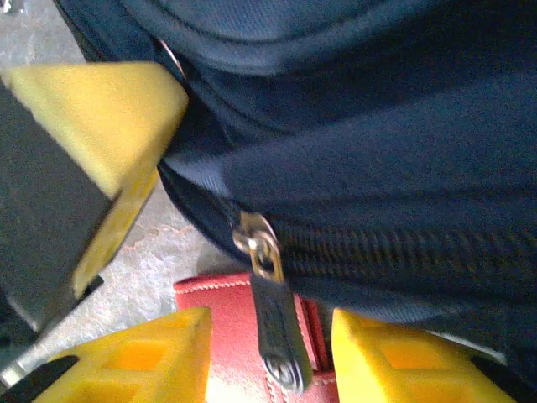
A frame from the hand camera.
tcp to the red case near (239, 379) along the approach axis, how far 2.9 centimetres forward.
need to line the fingers up with the red case, which way, left or right? Going by the photo, left.
My hand camera: how far up or down to the red case from my aim? Just 6.6 centimetres down.
